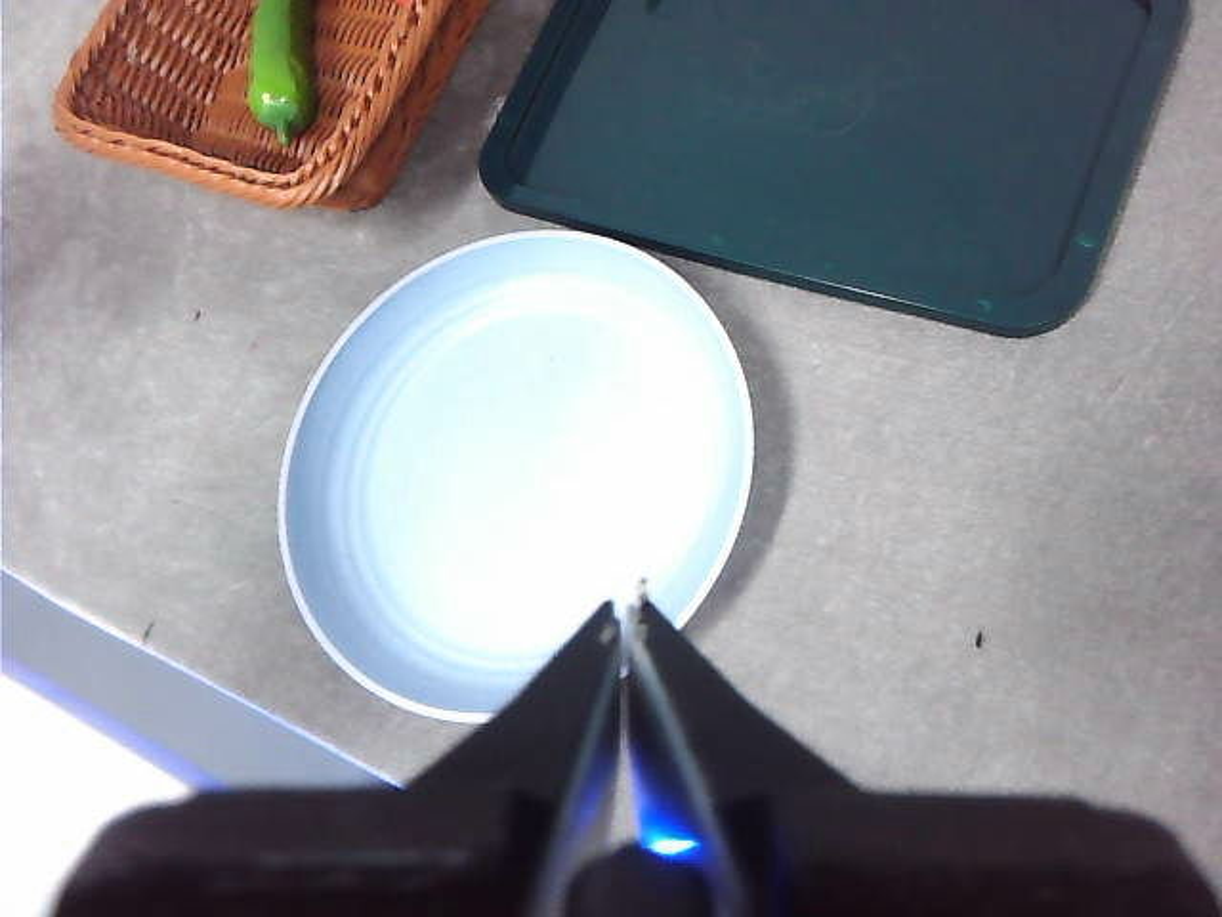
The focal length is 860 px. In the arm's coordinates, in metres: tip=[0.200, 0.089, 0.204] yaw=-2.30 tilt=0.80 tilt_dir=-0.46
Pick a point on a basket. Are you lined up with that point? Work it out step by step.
Basket: at (359, 96)
Going straight down, the gripper lands at: (774, 750)
Error right in the image ≈ -0.147 m
Error up in the image ≈ 0.251 m
Image right, in the arm's axes = (cos(yaw), sin(yaw)) = (cos(-2.30), sin(-2.30)) = (-0.666, -0.746)
Image up, in the arm's axes = (-sin(yaw), cos(yaw)) = (0.746, -0.666)
Move = error right × image right + error up × image up = -0.147 × (-0.666, -0.746) + 0.251 × (0.746, -0.666) = (0.285, -0.058) m
New position = tip + move = (0.200, 0.089) + (0.285, -0.058) = (0.485, 0.031) m
Length of the move = √(0.285² + (-0.058)²) = 0.291 m
Lined up (within 0.02 m)? 0.291 ≥ 0.02, so no
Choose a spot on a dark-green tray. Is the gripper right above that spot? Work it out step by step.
Dark-green tray: at (842, 144)
Going straight down, the gripper lands at: (774, 750)
Error right in the image ≈ 0.044 m
Error up in the image ≈ 0.233 m
Image right, in the arm's axes = (cos(yaw), sin(yaw)) = (cos(-2.30), sin(-2.30)) = (-0.666, -0.746)
Image up, in the arm's axes = (-sin(yaw), cos(yaw)) = (0.746, -0.666)
Move = error right × image right + error up × image up = 0.044 × (-0.666, -0.746) + 0.233 × (0.746, -0.666) = (0.145, -0.188) m
New position = tip + move = (0.200, 0.089) + (0.145, -0.188) = (0.345, -0.099) m
Length of the move = √(0.145² + (-0.188)²) = 0.237 m
Lined up (within 0.02 m)? 0.237 ≥ 0.02, so no
